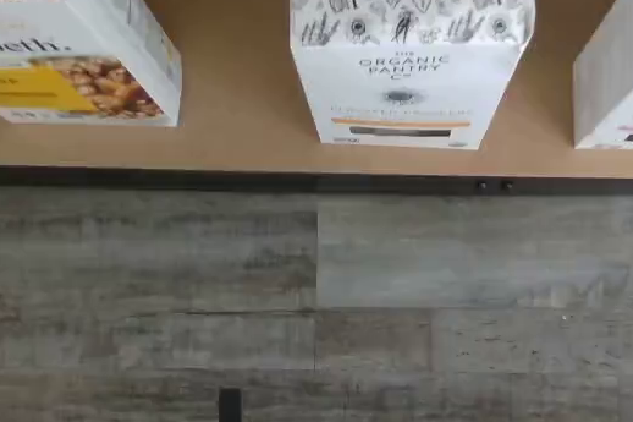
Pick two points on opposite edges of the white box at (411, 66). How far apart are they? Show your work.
Actual size ≈ 11.9 cm
Opposite edges: (296, 66), (516, 66)
Apparent size = 516 − 296 = 220 px
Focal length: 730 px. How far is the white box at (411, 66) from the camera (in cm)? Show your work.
Distance from the camera = focal length × actual size ÷ apparent size = 730 × 11.9 ÷ 220 = 39.5 cm
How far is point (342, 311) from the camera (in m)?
0.618
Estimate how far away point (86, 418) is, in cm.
62.1
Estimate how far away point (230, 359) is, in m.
0.619
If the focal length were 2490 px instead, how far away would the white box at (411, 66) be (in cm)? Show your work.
Distance from the camera = focal length × actual size ÷ apparent size = 2490 × 11.9 ÷ 220 = 134.7 cm
